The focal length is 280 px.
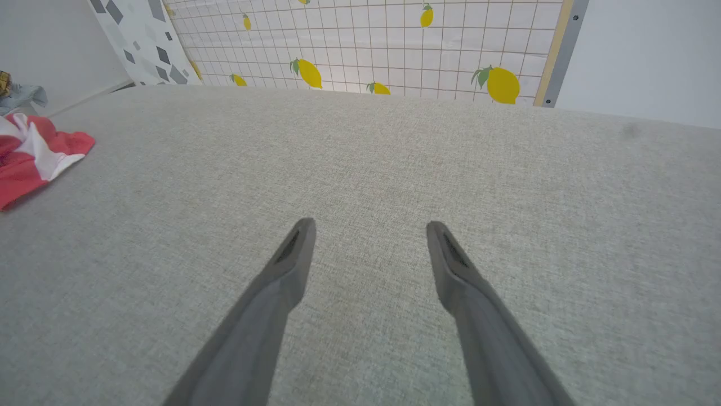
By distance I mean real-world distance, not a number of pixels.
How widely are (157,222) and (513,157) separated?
0.244 metres

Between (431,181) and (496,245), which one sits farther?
(431,181)

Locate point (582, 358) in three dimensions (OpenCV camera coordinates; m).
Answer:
(0.082, 0.059, 0.102)

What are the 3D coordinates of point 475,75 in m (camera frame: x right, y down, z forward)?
(0.263, -0.295, 0.643)

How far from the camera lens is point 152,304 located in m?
0.132

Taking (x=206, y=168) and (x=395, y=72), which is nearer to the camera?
(x=206, y=168)

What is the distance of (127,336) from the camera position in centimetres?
12.2

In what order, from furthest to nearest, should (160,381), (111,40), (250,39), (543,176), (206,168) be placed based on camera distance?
(111,40) → (250,39) → (206,168) → (543,176) → (160,381)

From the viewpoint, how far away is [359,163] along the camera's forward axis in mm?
203

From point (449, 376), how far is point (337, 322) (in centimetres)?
4.8

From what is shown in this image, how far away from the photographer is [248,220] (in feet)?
0.554

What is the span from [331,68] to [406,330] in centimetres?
81.3

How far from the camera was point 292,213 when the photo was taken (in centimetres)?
17.0

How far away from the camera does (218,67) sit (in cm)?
97.2

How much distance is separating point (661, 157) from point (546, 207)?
0.365ft

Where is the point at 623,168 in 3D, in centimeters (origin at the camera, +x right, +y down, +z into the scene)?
(17.0, -2.2, 17.7)

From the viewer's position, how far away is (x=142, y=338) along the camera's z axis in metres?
0.120

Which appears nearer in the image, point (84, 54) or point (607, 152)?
point (607, 152)

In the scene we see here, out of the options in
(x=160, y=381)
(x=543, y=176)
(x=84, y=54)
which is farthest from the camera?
(x=84, y=54)

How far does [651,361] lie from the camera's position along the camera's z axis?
3.85 inches

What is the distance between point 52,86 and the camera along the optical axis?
1233 millimetres

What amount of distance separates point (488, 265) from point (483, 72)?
2.081ft

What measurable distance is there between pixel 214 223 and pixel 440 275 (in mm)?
142
